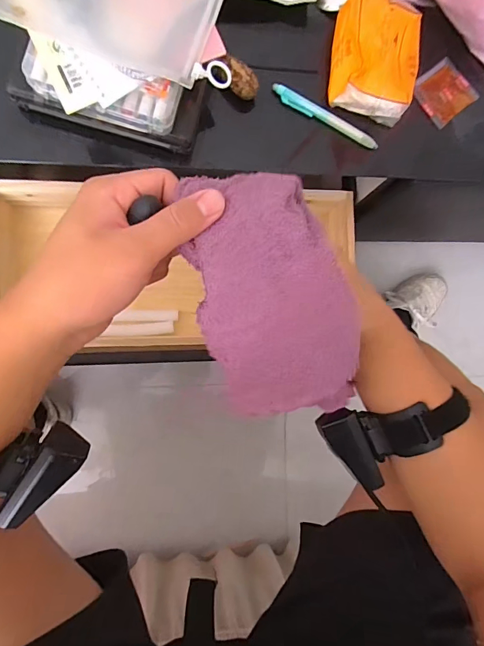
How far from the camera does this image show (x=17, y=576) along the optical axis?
320 mm

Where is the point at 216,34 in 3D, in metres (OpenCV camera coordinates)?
(-0.025, -0.283, 0.389)

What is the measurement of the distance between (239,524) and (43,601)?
1.754 ft

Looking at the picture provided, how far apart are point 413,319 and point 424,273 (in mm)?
149

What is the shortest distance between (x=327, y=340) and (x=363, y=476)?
0.163 meters

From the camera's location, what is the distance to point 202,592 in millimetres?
472

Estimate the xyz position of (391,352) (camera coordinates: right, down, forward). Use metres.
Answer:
(0.111, 0.022, 0.295)

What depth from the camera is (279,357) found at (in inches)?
9.13

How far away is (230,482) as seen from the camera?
0.838 meters

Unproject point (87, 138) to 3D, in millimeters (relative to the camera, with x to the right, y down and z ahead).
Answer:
(-186, -221, 477)

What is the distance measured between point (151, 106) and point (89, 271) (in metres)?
0.267

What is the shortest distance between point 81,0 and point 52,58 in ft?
0.185

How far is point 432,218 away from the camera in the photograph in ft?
2.777

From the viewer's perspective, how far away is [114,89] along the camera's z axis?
0.375 m

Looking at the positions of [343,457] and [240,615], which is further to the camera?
[240,615]

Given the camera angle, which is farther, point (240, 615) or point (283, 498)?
point (283, 498)

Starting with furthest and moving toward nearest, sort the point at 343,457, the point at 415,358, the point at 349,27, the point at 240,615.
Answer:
the point at 240,615 > the point at 349,27 > the point at 343,457 > the point at 415,358

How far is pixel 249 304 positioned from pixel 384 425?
0.179 metres

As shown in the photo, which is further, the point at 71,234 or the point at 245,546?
the point at 245,546

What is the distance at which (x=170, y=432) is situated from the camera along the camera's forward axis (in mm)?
837

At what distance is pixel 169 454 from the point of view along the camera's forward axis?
829 millimetres

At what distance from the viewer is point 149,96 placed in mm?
393

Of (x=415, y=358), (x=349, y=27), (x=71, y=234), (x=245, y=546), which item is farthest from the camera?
(x=245, y=546)
